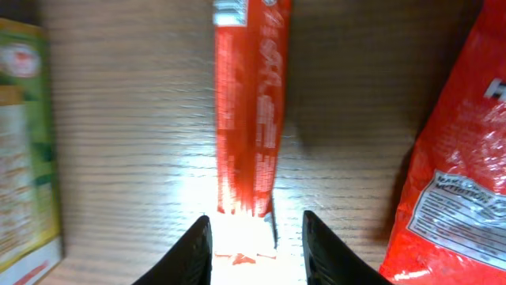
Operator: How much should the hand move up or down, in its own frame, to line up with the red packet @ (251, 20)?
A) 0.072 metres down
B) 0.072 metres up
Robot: B)
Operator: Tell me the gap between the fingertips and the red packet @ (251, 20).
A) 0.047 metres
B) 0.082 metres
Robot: B)
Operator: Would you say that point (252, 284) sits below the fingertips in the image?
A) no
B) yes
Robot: B)
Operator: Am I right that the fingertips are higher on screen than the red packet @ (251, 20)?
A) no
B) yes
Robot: A)
